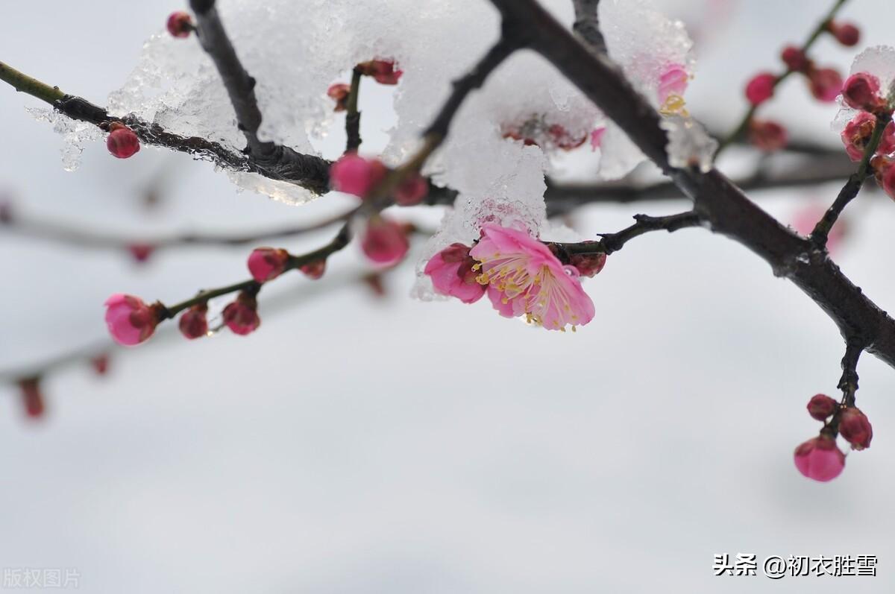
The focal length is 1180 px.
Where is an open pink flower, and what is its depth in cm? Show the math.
Location: (529, 280)
Edge pixels: (479, 241), (586, 323)
Size in the image = sqrt((586 - 479)**2 + (323 - 241)**2) = 135 px
Actual size ~ 2.5 cm
Distance from the camera = focal length * actual size / size in the image = 1180 * 2.5 / 135 = 21.9 cm
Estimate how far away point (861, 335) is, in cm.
19.6
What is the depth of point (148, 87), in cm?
20.0
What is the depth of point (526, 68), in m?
0.205
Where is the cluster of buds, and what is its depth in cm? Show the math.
Location: (824, 443)
Edge pixels: (809, 478), (849, 406)
Size in the image = sqrt((849 - 809)**2 + (478 - 406)**2) = 82 px
Actual size ~ 1.4 cm
Distance from the camera = focal length * actual size / size in the image = 1180 * 1.4 / 82 = 20.1 cm
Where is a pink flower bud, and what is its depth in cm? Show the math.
Location: (455, 273)
Edge pixels: (438, 253), (476, 300)
Size in the image = sqrt((476 - 438)**2 + (300 - 253)**2) = 60 px
Actual size ~ 1.1 cm
Distance from the camera = focal length * actual size / size in the image = 1180 * 1.1 / 60 = 21.6 cm
